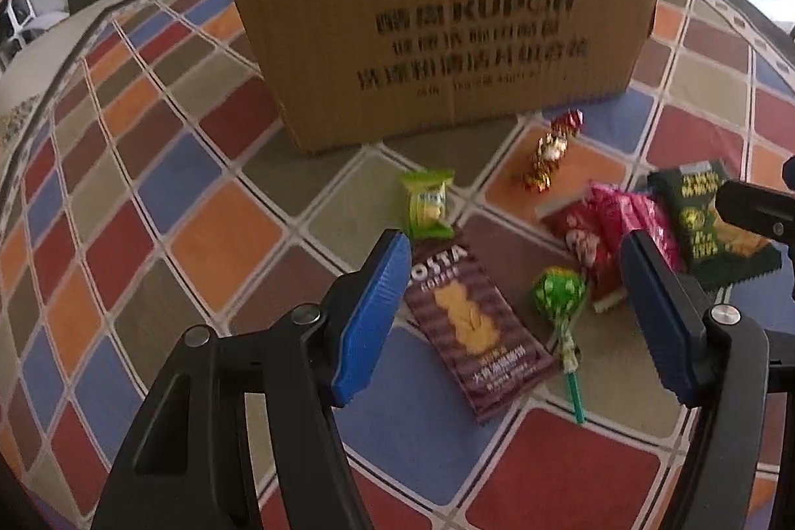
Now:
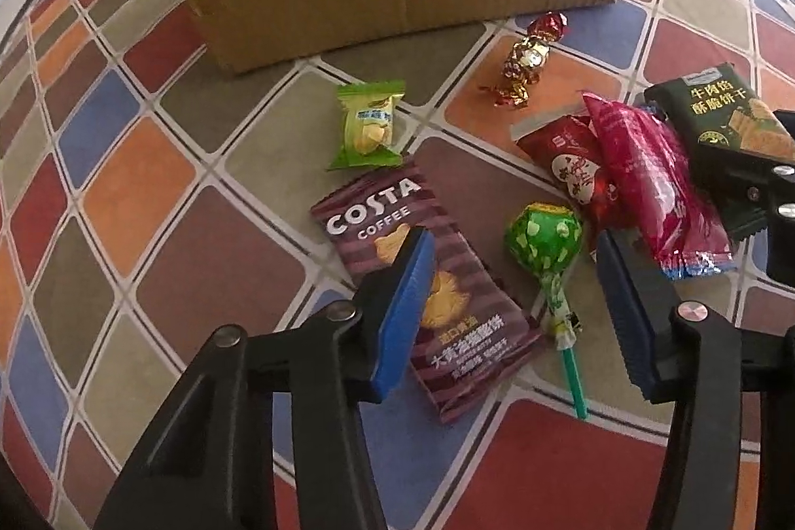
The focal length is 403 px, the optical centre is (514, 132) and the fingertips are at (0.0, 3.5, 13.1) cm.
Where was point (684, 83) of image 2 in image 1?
[678, 171]
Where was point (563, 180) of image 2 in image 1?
[574, 249]
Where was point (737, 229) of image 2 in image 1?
[716, 282]
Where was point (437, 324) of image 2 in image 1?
[478, 351]
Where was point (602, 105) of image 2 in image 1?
[605, 194]
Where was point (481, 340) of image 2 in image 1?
[509, 363]
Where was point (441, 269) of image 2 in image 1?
[482, 313]
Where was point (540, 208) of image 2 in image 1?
[554, 270]
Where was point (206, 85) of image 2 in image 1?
[285, 160]
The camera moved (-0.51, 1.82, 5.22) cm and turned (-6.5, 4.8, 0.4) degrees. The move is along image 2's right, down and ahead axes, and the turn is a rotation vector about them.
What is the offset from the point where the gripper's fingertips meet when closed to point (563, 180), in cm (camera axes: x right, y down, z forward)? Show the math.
Match in image 1: (574, 249)
Lens distortion: too large to triangulate
Depth by eye ≈ 15.2 cm
Right of the camera = (x - centre x) · depth / focal length = (563 - 514) · 15.2 / 403 = 1.8 cm
Down from the camera = (y - centre y) · depth / focal length = (180 - 132) · 15.2 / 403 = 1.8 cm
From the fingertips = (right, down, depth) - fingertips = (1.8, 1.8, 15.2) - (0.0, 3.5, 13.1) = (1.8, -1.7, 2.1) cm
Between the fingers? no
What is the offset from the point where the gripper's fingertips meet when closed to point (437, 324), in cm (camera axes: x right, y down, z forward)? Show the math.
Match in image 1: (478, 351)
Lens distortion: too large to triangulate
Depth by eye ≈ 11.7 cm
Right of the camera ≈ -2.5 cm
Down from the camera ≈ 6.1 cm
From the fingertips = (right, down, depth) - fingertips = (-2.5, 6.1, 11.7) - (0.0, 3.5, 13.1) = (-2.5, 2.6, -1.4) cm
Between the fingers? no
